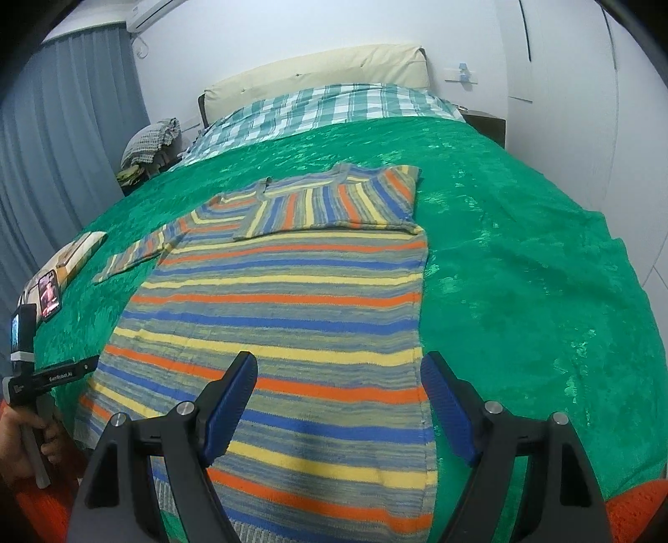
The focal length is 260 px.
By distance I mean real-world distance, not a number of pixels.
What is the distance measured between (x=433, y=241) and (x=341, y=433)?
8.26 inches

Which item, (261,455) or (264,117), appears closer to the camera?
(261,455)

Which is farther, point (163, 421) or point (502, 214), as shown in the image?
point (502, 214)

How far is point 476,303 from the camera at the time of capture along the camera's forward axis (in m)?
0.192

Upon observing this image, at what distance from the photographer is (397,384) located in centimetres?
15.8

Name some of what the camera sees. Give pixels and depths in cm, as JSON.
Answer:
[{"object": "green bedspread", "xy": [522, 259], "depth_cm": 21.5}, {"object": "checked sheet", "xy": [317, 113], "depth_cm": 118.9}, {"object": "striped knit sweater", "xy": [284, 318], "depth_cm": 21.6}]

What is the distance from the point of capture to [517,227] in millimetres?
252

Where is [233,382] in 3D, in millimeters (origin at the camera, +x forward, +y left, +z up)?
(86, 39, -36)

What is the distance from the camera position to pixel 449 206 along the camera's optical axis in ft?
0.998

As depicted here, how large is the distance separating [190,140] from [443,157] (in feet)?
8.223

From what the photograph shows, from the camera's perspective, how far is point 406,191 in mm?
329

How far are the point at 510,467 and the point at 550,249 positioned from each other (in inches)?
10.93

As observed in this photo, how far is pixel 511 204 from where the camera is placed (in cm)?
28.6

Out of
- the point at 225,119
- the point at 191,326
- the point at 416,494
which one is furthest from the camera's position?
the point at 225,119

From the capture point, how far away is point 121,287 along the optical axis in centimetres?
31.7

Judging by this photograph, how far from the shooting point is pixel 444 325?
0.606 feet

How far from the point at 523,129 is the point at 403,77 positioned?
3.021 feet

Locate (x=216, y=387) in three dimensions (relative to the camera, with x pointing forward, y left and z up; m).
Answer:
(0.081, 0.044, -0.037)
